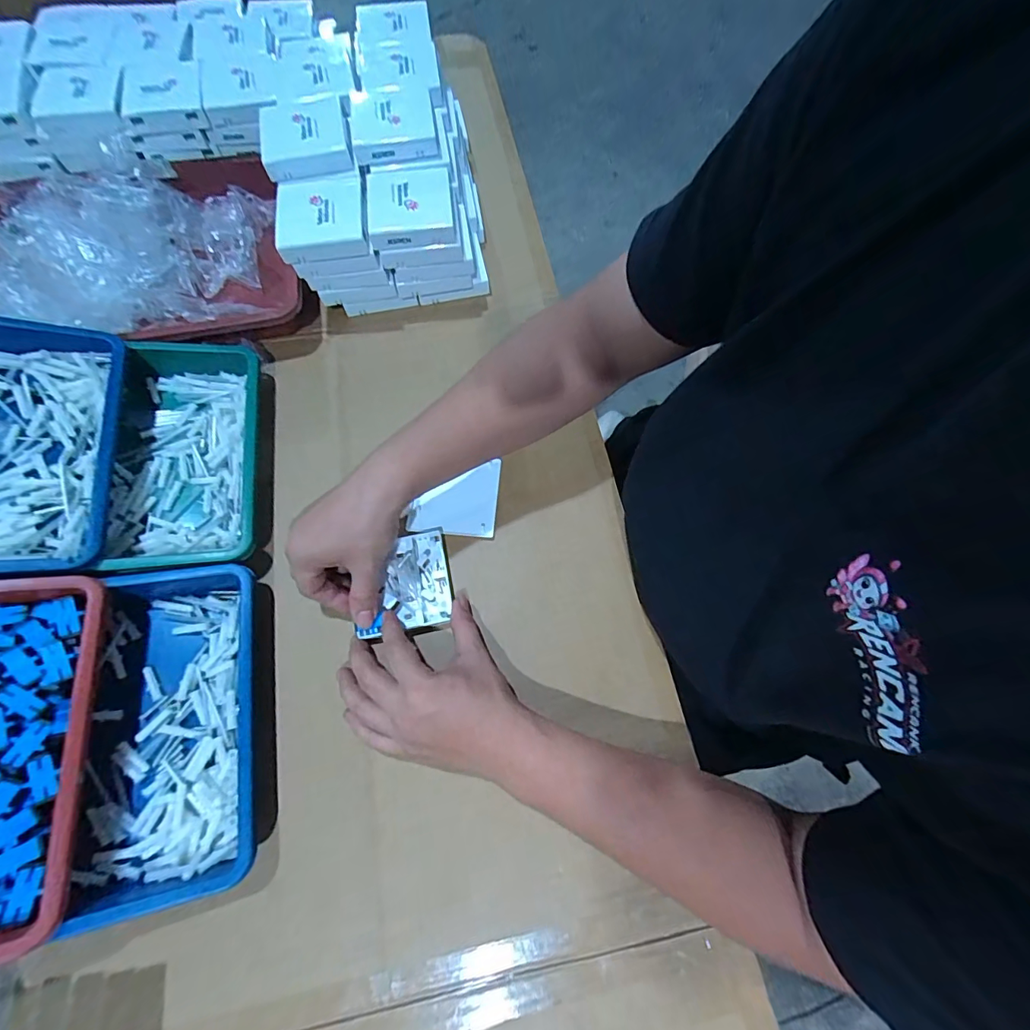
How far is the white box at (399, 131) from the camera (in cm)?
48.6
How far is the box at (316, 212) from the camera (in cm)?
47.1
